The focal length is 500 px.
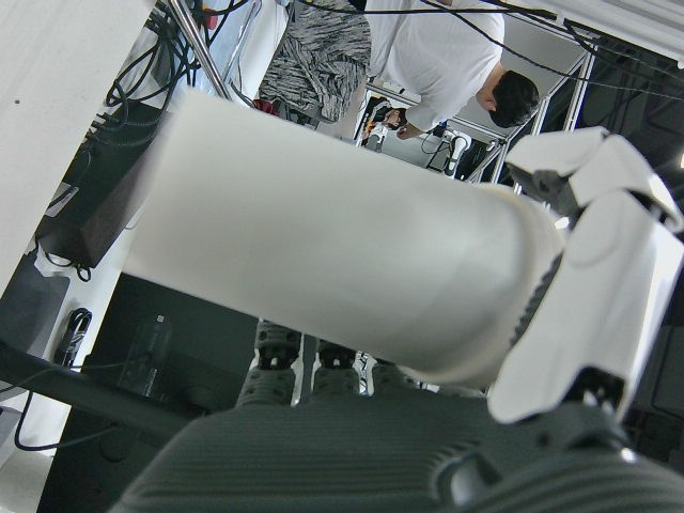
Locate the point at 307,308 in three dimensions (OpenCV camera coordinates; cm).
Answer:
(-1.0, 1.3, 13.7)

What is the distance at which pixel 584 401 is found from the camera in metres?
0.088

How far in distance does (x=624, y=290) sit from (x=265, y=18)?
1114 millimetres

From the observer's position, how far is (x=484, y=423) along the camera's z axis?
0.097 m

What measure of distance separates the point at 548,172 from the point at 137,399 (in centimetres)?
53.6

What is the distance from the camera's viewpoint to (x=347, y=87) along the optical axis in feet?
6.378

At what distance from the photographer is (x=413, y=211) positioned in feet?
0.427

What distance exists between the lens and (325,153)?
165 millimetres

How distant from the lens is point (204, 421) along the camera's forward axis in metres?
0.105

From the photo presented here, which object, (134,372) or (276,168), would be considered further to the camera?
(134,372)

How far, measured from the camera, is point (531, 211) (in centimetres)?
13.6

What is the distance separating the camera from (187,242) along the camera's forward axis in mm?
166

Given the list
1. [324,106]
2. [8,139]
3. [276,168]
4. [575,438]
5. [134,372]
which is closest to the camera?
[575,438]

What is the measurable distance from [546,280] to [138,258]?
0.447 ft

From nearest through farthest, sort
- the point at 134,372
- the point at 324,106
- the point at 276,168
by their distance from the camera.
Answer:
the point at 276,168
the point at 134,372
the point at 324,106

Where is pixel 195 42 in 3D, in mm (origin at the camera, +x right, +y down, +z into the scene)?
(-178, -261, 592)

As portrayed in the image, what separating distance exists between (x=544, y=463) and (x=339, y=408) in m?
0.041

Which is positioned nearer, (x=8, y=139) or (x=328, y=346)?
(x=328, y=346)

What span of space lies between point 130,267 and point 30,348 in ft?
1.821

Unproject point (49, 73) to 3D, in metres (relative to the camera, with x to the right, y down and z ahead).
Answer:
(-0.249, -0.159, 0.418)

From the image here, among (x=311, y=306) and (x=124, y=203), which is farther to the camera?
(x=124, y=203)

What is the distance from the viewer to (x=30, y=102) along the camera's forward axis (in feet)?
1.343
